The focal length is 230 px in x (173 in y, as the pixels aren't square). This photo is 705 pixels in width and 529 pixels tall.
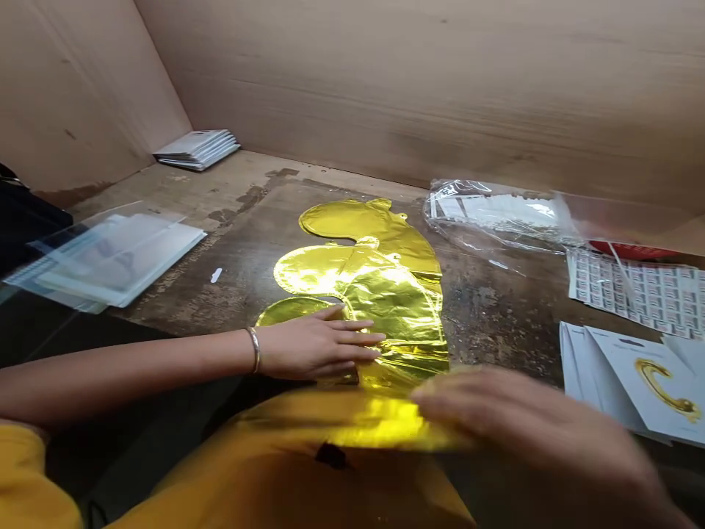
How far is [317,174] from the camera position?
575mm

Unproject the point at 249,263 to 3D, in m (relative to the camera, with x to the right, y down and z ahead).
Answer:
(-0.176, -0.003, 0.380)

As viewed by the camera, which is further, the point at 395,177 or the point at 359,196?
the point at 395,177

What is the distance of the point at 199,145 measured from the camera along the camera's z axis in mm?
499

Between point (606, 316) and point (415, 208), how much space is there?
1.352 feet

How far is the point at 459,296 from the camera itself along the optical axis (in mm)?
402

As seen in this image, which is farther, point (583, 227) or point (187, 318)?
point (583, 227)

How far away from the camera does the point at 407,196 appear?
573 mm

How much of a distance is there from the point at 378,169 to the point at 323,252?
14.03 inches

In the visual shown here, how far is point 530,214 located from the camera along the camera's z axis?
0.52 m

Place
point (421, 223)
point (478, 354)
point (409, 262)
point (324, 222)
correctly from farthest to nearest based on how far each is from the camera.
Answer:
point (421, 223), point (324, 222), point (409, 262), point (478, 354)

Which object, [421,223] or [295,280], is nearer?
[295,280]

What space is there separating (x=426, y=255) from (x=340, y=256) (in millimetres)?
154

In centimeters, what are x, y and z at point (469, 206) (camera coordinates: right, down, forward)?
(26.7, -17.5, 56.3)

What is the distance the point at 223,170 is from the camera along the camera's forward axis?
0.54 metres

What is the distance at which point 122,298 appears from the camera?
0.29 metres

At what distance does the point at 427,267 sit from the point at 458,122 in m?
0.37

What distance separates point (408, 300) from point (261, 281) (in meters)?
0.24

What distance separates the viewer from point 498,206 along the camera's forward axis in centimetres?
54.8

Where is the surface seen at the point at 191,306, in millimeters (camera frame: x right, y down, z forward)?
(-234, 80, 318)

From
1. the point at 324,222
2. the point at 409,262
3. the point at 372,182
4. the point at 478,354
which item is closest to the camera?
the point at 478,354

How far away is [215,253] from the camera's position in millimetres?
381

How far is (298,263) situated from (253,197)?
0.803ft
